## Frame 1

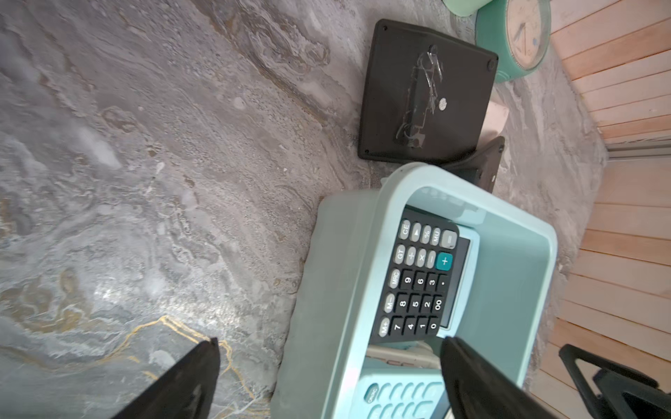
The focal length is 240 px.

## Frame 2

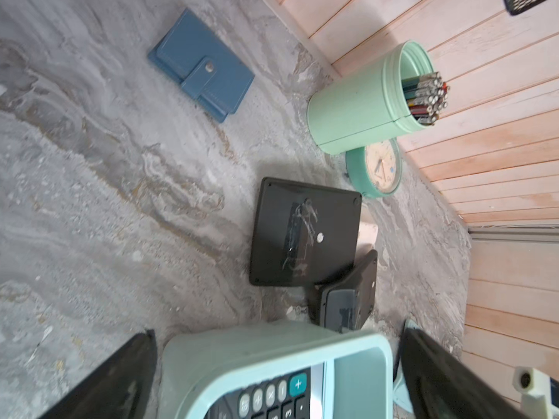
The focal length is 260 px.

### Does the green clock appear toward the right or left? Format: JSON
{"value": "right"}

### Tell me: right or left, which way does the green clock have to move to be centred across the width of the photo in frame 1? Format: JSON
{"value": "left"}

